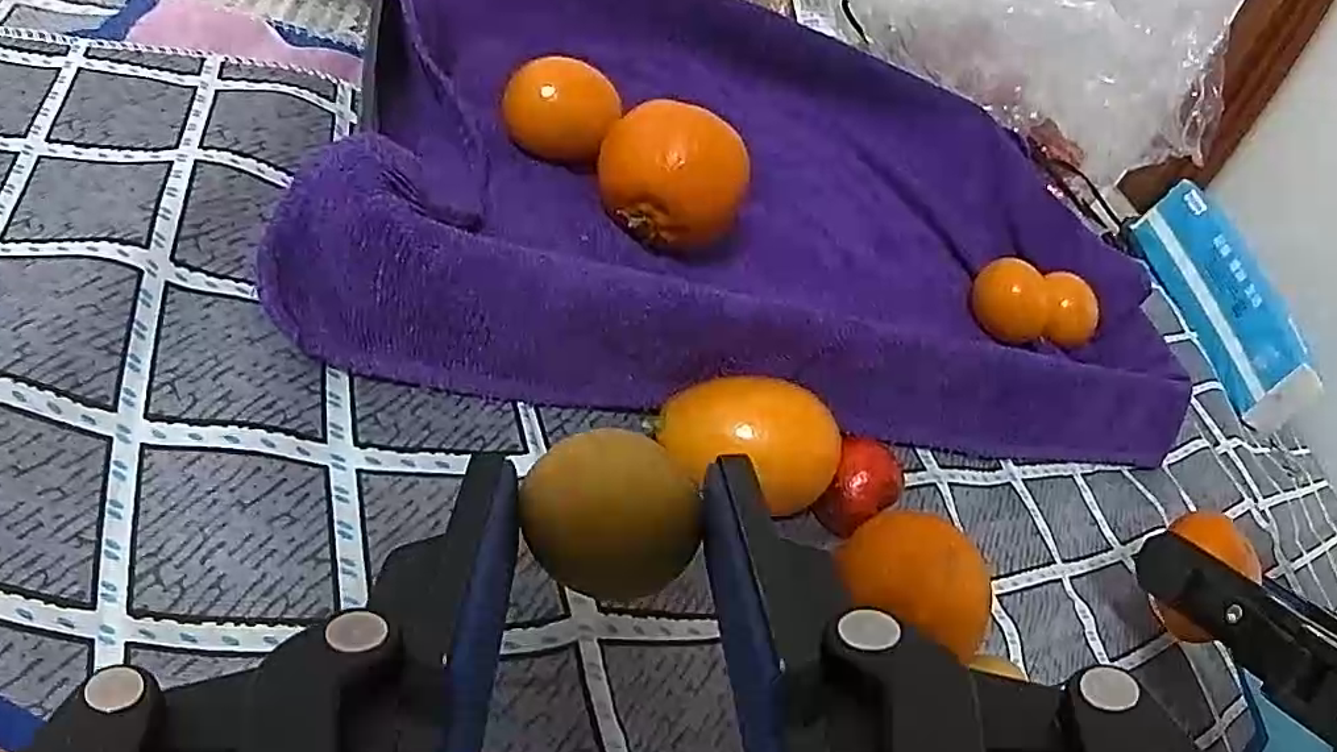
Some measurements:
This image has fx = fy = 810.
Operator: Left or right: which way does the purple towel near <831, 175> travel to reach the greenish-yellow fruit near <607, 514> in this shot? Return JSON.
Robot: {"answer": "left"}
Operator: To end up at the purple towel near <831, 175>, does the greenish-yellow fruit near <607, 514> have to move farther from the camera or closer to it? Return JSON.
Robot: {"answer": "farther"}
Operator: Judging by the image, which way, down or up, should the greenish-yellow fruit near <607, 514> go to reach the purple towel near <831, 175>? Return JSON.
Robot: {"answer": "up"}
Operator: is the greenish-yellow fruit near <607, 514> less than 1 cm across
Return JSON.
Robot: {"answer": false}
